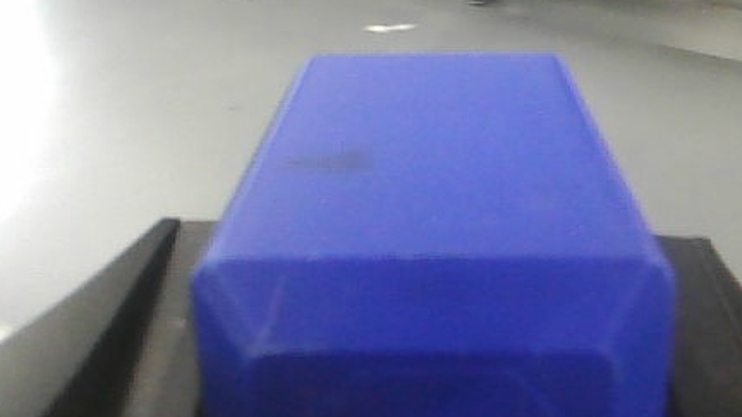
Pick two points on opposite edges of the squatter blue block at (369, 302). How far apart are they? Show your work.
Physical size ≈ 4.5 cm
Endpoints: (194, 302), (674, 302)
Apparent size = 674 - 194 = 480 px
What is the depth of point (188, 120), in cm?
235.8
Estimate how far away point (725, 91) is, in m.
2.438
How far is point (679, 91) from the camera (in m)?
2.518
